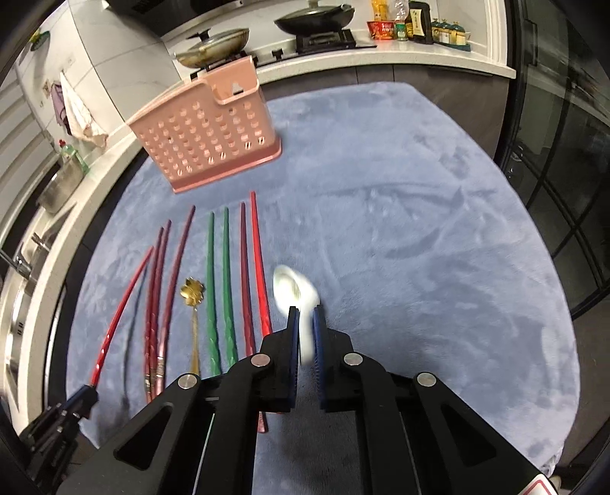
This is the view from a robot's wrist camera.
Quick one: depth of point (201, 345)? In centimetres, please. 18.5 centimetres
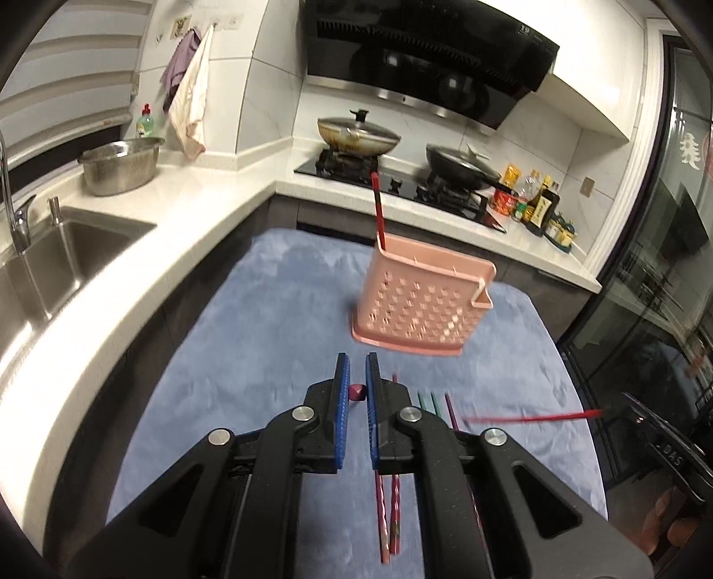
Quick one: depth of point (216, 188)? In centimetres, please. 57.7 centimetres
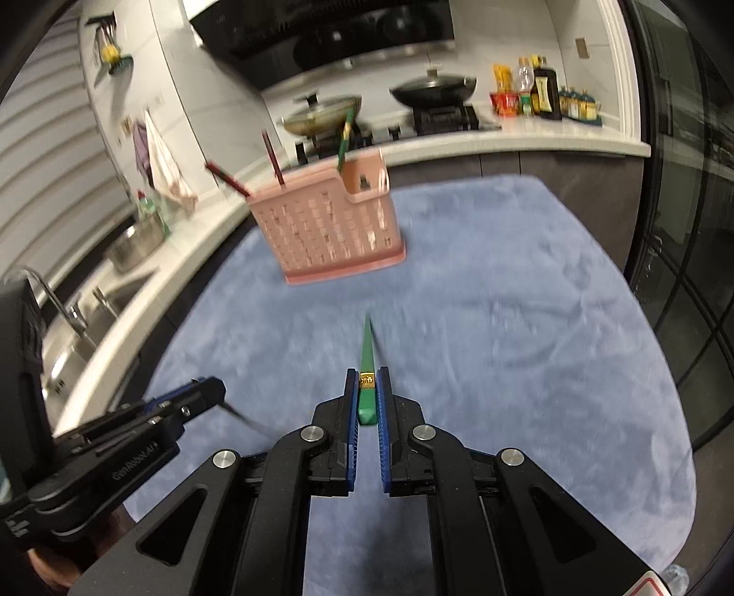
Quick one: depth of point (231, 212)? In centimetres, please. 68.0 centimetres
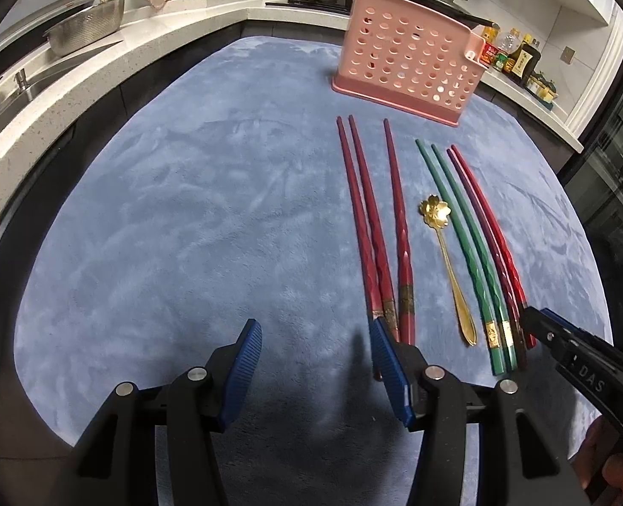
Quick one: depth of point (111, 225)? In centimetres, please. 14.9 centimetres
